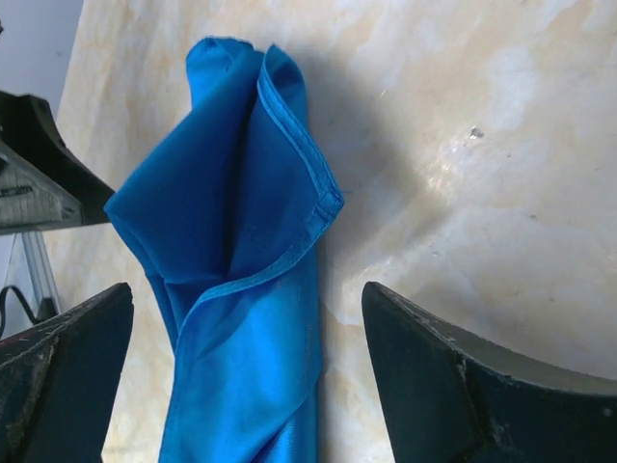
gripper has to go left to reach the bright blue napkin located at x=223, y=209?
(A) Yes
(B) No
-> (A) Yes
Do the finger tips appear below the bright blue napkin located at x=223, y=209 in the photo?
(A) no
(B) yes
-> (B) yes
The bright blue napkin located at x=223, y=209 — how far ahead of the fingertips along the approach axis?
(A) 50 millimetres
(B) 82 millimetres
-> (A) 50 millimetres
